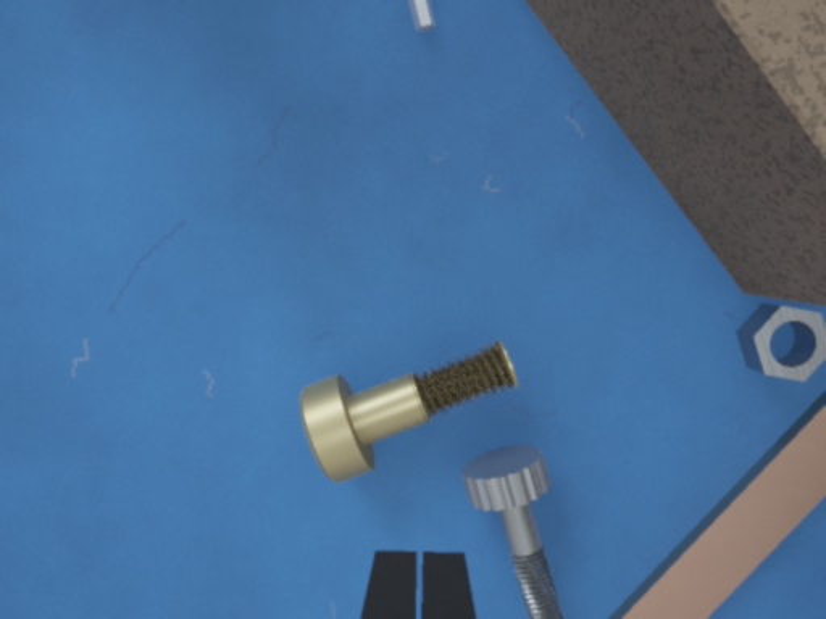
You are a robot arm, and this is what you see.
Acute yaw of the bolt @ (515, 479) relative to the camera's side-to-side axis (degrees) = 74 degrees
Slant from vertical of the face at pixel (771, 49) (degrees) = 90 degrees
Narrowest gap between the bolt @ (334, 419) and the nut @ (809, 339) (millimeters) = 55 millimeters
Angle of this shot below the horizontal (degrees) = 84 degrees
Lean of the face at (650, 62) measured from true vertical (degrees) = 0 degrees
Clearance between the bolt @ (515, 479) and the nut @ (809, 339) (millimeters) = 54 millimeters
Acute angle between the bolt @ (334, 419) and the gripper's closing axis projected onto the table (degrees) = 22 degrees
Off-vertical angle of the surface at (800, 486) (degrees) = 90 degrees
